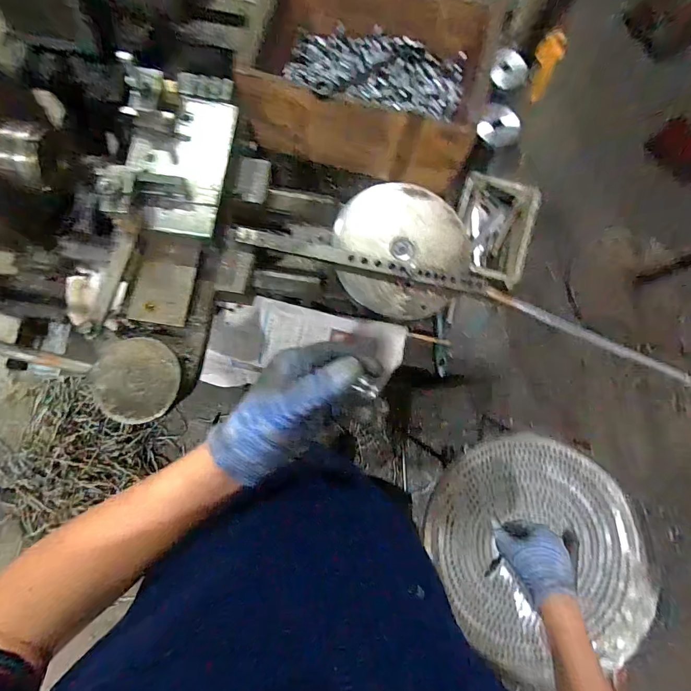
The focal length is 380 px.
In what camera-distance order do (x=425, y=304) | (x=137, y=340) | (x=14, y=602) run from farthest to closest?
1. (x=425, y=304)
2. (x=137, y=340)
3. (x=14, y=602)

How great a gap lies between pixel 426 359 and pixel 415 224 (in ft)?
0.75

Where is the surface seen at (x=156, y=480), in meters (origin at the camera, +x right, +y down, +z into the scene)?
(-0.141, 0.101, 0.283)

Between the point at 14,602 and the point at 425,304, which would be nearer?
the point at 14,602

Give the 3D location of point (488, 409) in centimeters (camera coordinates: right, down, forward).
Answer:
(25.3, 11.4, 67.0)

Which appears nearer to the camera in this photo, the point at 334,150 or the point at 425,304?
the point at 425,304

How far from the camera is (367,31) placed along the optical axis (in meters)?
0.65

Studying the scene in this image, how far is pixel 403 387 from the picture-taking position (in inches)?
25.73

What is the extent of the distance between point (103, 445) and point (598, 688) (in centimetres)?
127.1

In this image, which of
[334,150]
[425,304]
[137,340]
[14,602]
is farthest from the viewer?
[334,150]

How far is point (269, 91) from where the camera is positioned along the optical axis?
1.881 feet

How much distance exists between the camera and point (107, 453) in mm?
1169

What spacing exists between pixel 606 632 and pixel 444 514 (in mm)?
317

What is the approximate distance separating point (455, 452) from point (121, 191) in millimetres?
620

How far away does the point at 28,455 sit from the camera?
48.63 inches

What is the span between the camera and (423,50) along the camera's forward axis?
2.104 ft

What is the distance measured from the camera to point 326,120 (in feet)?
1.95

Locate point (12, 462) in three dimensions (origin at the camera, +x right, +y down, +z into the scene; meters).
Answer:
(-1.102, 0.386, 1.253)

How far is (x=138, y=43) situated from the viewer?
0.59 metres

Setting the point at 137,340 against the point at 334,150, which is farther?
the point at 334,150

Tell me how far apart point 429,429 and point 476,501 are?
151mm

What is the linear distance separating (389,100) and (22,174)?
1.728 feet

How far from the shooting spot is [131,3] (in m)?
0.56
